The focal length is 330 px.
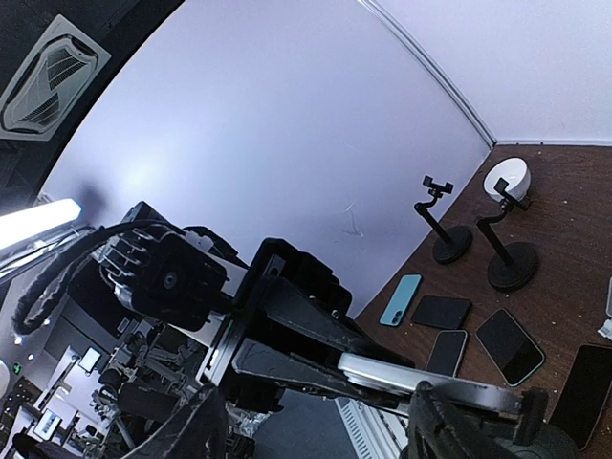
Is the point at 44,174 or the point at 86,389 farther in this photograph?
the point at 86,389

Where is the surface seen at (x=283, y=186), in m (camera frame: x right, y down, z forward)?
(-0.070, -0.104, 0.831)

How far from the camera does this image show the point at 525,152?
2.385 ft

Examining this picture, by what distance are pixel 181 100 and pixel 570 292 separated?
929 mm

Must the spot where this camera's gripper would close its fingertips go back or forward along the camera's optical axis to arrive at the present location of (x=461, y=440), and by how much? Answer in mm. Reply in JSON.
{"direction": "back", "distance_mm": 35}

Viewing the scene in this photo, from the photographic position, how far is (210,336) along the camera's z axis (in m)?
0.19

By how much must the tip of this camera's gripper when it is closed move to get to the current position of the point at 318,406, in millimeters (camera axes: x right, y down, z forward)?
(18, 388, 626)

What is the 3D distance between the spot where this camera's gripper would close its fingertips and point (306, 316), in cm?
5.8

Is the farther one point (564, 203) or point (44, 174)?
point (44, 174)

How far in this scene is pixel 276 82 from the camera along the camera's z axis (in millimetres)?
775

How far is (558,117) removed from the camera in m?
0.59

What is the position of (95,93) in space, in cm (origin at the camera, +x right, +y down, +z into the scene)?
(-192.0, -119.3, 227.8)

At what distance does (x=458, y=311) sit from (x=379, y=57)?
0.69 m

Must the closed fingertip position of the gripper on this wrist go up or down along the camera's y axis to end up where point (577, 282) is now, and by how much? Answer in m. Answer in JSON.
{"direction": "down", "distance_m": 0.037}

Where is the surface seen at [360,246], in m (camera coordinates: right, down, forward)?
(0.137, 0.052, 0.898)

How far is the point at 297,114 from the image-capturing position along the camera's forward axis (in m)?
0.80

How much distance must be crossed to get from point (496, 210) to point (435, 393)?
2.453ft

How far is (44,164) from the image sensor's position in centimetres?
218.7

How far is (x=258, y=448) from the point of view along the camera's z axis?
29.75 inches

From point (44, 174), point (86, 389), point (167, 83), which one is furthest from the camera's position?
point (86, 389)

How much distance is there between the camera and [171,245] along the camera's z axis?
4.69 inches

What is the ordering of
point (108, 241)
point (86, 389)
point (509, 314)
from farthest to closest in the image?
point (86, 389), point (509, 314), point (108, 241)

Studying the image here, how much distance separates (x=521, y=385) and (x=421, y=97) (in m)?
0.79

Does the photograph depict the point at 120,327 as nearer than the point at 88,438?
Yes

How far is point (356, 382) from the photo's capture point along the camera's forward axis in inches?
4.85

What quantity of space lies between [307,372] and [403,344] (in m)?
0.60

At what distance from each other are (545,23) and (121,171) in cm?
102.5
